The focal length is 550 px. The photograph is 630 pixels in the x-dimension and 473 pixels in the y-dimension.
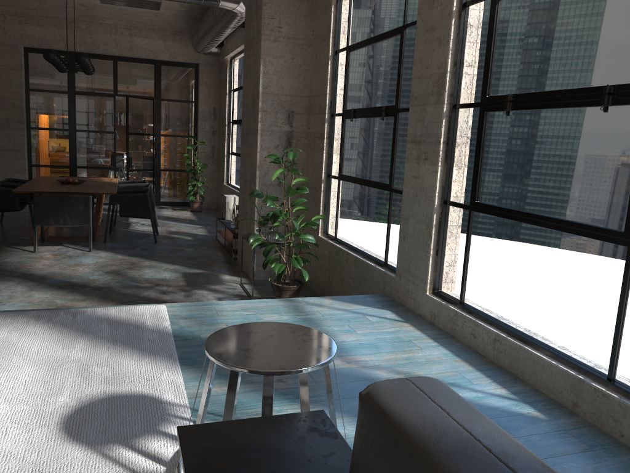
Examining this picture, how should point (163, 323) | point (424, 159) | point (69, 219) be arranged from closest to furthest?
point (163, 323) < point (424, 159) < point (69, 219)

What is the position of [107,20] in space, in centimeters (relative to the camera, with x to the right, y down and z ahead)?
(-417, -433, 1097)

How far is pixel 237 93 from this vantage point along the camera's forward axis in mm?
10416

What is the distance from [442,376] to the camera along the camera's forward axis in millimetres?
2831

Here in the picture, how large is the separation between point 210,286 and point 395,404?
506 cm

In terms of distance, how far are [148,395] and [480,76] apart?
2.56 metres

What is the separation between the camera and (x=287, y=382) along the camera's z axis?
8.74 feet

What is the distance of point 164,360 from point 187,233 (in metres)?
6.39

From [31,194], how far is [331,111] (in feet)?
19.9

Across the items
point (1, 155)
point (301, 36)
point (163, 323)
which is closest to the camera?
point (163, 323)

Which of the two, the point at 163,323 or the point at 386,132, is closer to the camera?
the point at 163,323

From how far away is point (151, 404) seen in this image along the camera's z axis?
2.35 metres

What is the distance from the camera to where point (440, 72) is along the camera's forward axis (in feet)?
11.7

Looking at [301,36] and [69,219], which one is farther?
[69,219]

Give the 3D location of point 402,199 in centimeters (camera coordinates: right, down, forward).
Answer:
(65, -28, 408)

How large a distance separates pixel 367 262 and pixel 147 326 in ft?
6.69

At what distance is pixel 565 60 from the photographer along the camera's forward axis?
2.66 m

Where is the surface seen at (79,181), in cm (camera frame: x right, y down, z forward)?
(-359, -83, 833)

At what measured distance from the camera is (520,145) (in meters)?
2.96

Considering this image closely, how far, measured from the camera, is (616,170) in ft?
7.82

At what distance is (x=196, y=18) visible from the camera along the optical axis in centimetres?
1047

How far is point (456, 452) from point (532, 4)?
270 centimetres

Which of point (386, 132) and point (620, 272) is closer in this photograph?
point (620, 272)
